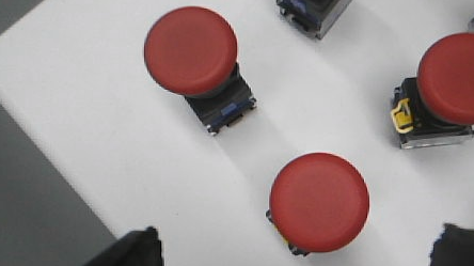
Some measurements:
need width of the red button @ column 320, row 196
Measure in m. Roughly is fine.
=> 0.04 m
